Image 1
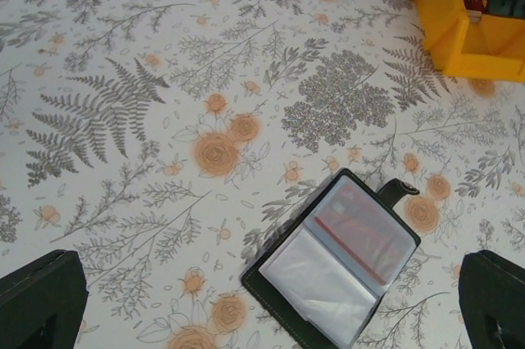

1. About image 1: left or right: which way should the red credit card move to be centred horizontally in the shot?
Left.
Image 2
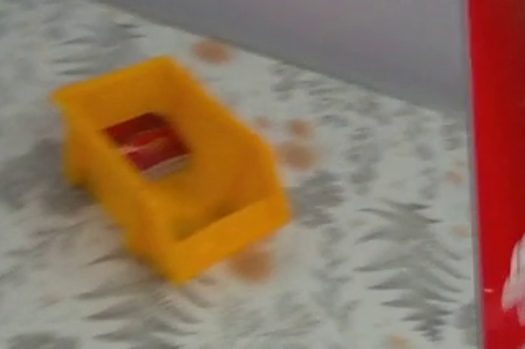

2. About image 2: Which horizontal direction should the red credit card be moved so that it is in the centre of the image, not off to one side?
Right.
